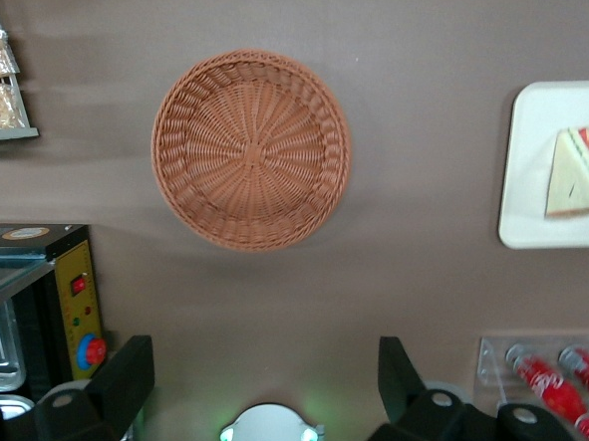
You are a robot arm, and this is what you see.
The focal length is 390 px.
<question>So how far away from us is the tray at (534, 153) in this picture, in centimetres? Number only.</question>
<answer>61.2</answer>
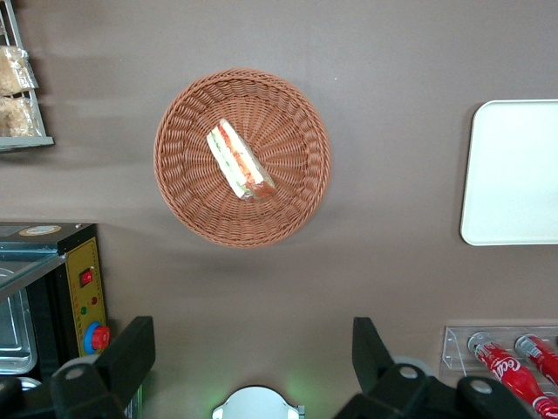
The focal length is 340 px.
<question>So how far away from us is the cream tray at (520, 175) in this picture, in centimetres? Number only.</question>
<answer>61.7</answer>
